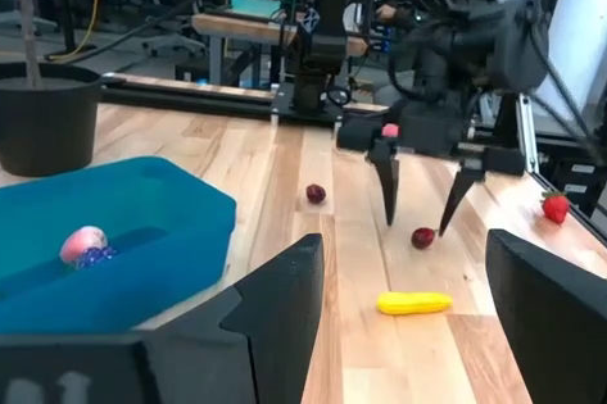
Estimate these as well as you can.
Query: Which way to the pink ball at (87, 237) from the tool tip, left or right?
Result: Left
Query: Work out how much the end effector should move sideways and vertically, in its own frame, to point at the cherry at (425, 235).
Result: 2 inches to the right, 6 inches down
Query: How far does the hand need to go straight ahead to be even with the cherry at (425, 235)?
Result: 11 inches
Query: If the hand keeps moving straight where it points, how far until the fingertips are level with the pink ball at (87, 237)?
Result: 7 inches
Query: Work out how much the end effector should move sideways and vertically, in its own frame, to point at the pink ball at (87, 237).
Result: 9 inches to the left, 4 inches down
